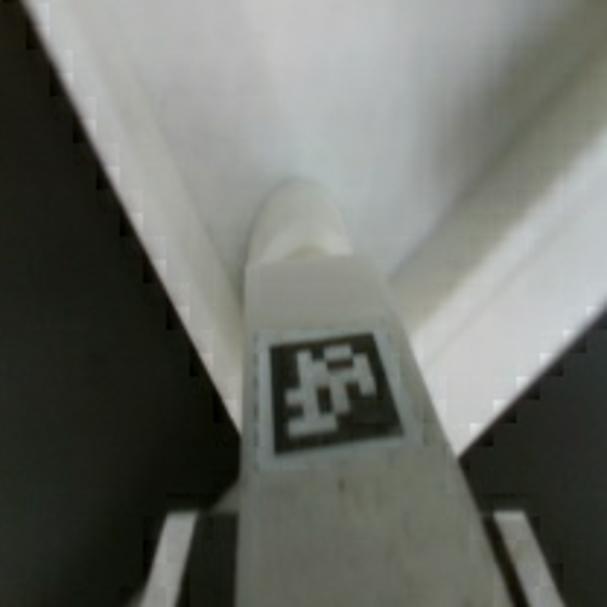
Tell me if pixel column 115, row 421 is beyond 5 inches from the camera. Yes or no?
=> Yes
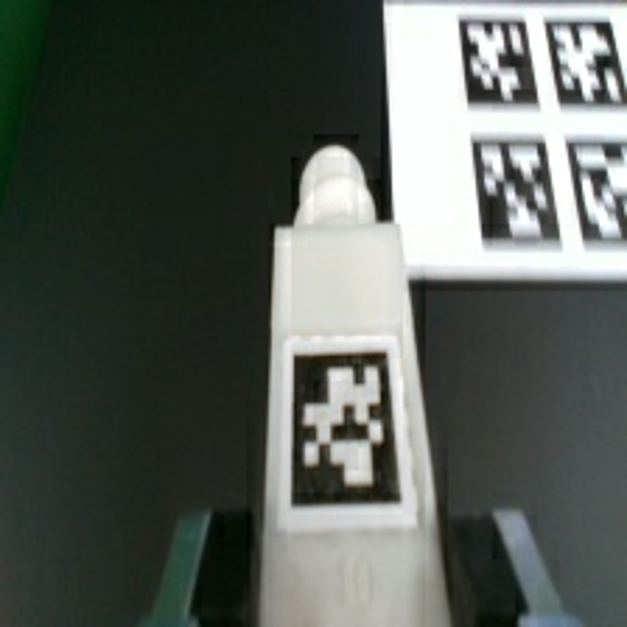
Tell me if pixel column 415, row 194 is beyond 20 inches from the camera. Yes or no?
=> No
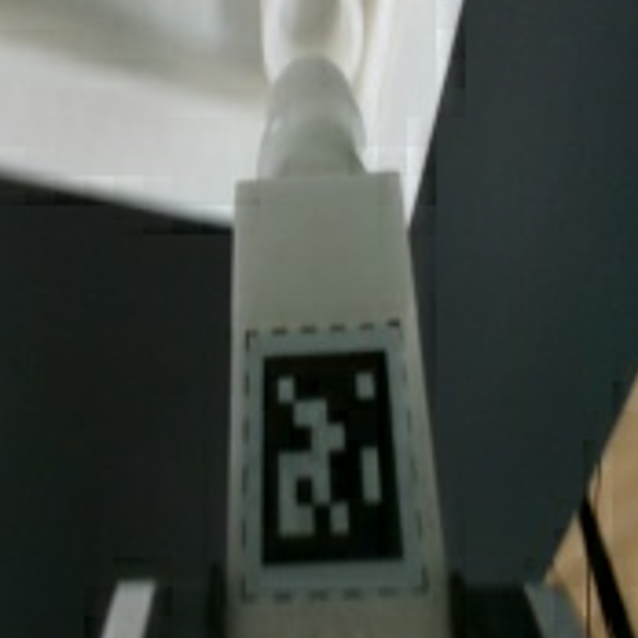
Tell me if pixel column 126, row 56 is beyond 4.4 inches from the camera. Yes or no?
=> Yes
